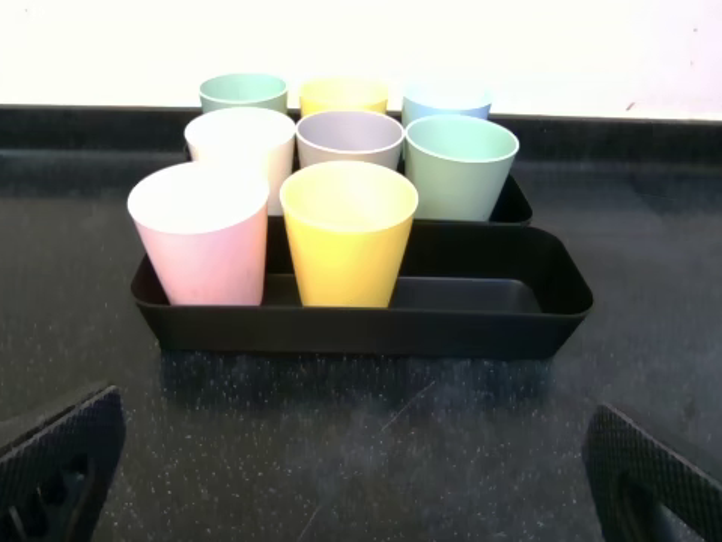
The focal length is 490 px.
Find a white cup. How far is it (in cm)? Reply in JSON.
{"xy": [238, 136], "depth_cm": 34.6}
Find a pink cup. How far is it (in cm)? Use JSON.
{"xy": [197, 202], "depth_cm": 28.4}
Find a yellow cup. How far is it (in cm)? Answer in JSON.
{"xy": [348, 200], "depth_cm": 30.1}
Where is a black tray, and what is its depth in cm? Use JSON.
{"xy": [492, 294], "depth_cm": 32.6}
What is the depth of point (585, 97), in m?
0.462
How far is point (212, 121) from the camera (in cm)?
34.5
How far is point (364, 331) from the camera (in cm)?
26.8
